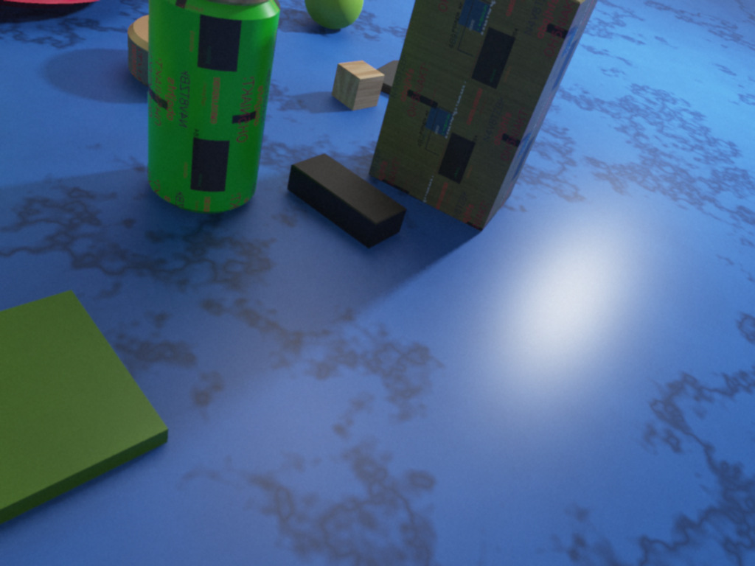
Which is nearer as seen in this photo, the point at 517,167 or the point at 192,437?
the point at 192,437

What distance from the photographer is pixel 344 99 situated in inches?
21.12

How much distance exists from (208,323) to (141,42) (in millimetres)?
258

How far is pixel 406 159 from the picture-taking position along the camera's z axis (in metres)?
0.439

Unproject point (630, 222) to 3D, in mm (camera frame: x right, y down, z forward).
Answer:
(202, -48, 503)

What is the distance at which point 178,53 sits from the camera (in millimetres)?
313

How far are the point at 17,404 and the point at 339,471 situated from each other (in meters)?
0.132

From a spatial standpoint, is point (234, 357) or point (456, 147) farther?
point (456, 147)

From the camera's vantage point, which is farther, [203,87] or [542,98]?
[542,98]

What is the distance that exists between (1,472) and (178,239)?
16.3 centimetres

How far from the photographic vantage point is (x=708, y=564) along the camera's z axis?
0.280m

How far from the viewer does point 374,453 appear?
282mm

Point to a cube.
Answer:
(357, 85)

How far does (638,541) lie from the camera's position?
28.1 centimetres

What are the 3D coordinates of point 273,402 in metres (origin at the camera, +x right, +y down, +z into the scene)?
(-0.048, 0.055, 0.290)

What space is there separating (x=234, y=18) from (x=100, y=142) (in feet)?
0.523

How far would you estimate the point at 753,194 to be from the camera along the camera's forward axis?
60.6 centimetres

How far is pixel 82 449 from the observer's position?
0.790 feet
